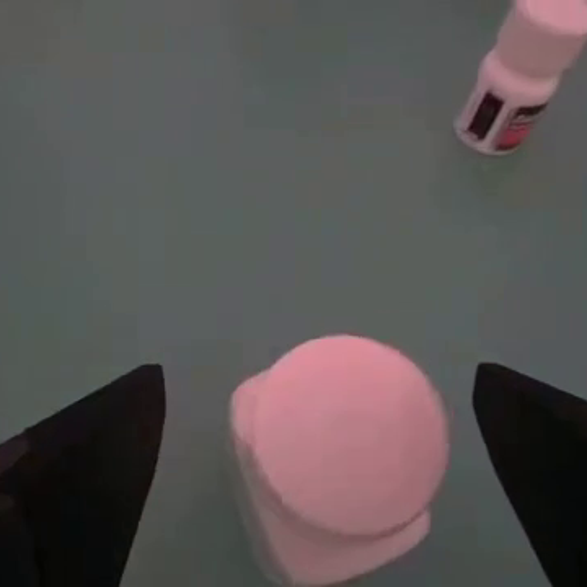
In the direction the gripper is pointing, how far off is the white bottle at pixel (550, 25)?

Still 13.3 centimeters.

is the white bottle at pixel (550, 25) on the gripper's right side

Yes

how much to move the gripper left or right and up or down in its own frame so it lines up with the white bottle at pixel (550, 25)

It's 9.7 centimeters to the right and 8.6 centimeters up.

